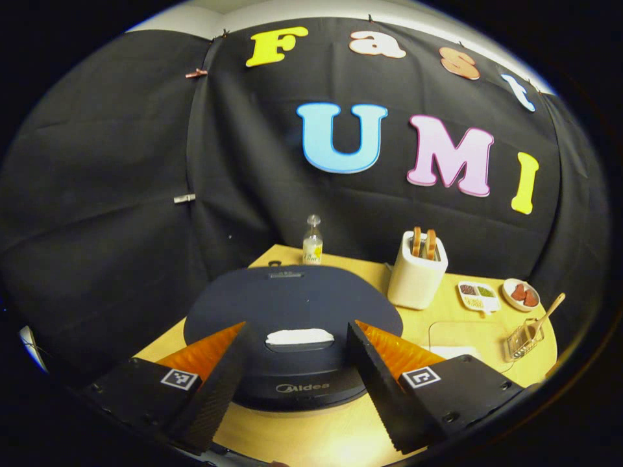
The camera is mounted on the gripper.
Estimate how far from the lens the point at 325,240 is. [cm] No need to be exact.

78

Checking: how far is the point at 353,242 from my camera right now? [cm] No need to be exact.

76

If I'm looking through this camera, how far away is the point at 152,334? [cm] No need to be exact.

59

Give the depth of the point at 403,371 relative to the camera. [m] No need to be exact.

0.07

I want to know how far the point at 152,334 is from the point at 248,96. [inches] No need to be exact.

48

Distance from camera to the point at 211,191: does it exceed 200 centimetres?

No

